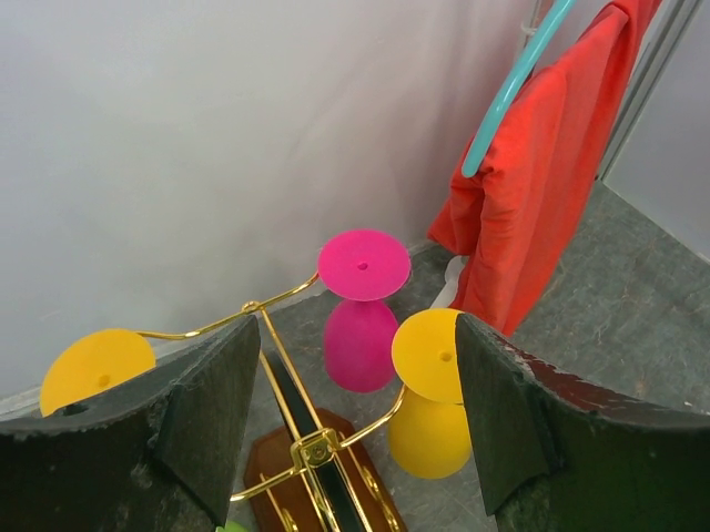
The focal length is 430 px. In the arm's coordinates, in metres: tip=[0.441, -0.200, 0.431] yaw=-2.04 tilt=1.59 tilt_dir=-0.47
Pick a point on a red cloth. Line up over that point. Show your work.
Red cloth: pixel (511, 216)
Where the gripper would land: below the image
Gap right in the image ≈ 0.120 m
Gap up in the image ≈ 0.166 m
Image right, in the arm's axes = (cos(yaw), sin(yaw)) = (cos(-2.04), sin(-2.04)) = (-0.452, -0.892)
Image up, in the arm's axes = (-sin(yaw), cos(yaw)) = (0.892, -0.452)
Move = gap right * image right + gap up * image up = 0.120 * (-0.452, -0.892) + 0.166 * (0.892, -0.452) = (0.094, -0.182) m
New position = tip + move = (0.441, -0.200) + (0.094, -0.182) = (0.535, -0.382) m
Distance to move = sqrt(0.094^2 + (-0.182)^2) = 0.205 m
Already lined up (within 0.02 m)? 0.205 >= 0.02, so no
